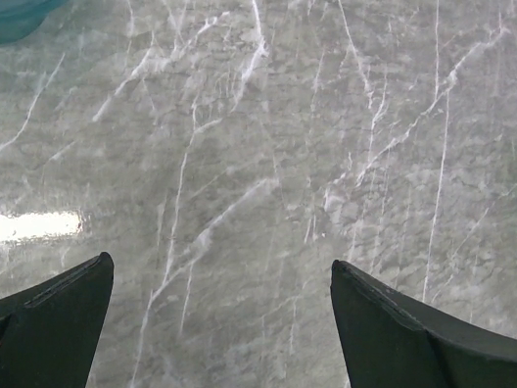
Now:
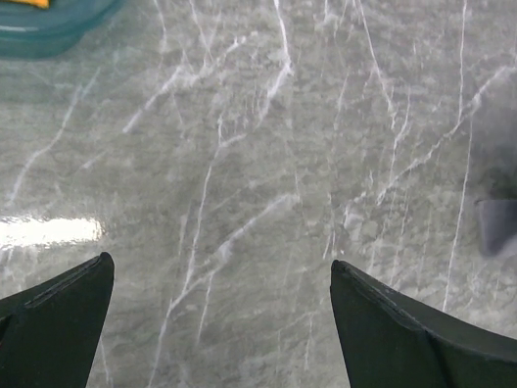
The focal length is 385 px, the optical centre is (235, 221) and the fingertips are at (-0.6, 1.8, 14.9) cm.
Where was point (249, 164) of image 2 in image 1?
[225, 149]
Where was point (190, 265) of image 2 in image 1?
[169, 255]
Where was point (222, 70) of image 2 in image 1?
[194, 52]
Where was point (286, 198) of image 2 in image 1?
[265, 182]
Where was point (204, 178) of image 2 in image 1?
[179, 166]
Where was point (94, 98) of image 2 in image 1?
[60, 86]
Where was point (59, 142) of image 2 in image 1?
[25, 133]
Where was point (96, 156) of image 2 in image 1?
[65, 146]
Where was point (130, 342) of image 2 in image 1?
[111, 336]
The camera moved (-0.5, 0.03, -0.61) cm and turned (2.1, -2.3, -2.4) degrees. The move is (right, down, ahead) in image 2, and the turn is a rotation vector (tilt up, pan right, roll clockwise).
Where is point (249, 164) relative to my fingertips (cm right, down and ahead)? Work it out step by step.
Match in image 1: (225, 149)
Lens distortion: small
Corrected for the turn = (225, 149) rotated by (-2.1, 2.3, 2.4) degrees = (243, 163)
Shift in x = 243 - 249 = -6 px, too small to triangulate
Depth by eye ≈ 35.2 cm
Right of the camera = (x - centre x) × depth / focal length = (249 - 235) × 35.2 / 385 = 1.3 cm
Down from the camera = (y - centre y) × depth / focal length = (164 - 221) × 35.2 / 385 = -5.2 cm
Offset = (right, down, depth) - fingertips = (1.3, -5.2, 35.2) - (-0.6, 1.8, 14.9) = (1.9, -7.0, 20.3) cm
Between the fingers? no
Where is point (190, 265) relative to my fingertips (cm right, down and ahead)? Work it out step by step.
Match in image 1: (169, 255)
Lens distortion: small
Corrected for the turn = (169, 255) rotated by (-2.1, 2.3, 2.4) degrees = (183, 267)
Shift in x = 183 - 190 = -7 px, too small to triangulate
Depth by eye ≈ 32.2 cm
Right of the camera = (x - centre x) × depth / focal length = (190 - 235) × 32.2 / 385 = -3.8 cm
Down from the camera = (y - centre y) × depth / focal length = (265 - 221) × 32.2 / 385 = 3.7 cm
Offset = (right, down, depth) - fingertips = (-3.8, 3.7, 32.2) - (-0.6, 1.8, 14.9) = (-3.2, 1.9, 17.3) cm
Between the fingers? no
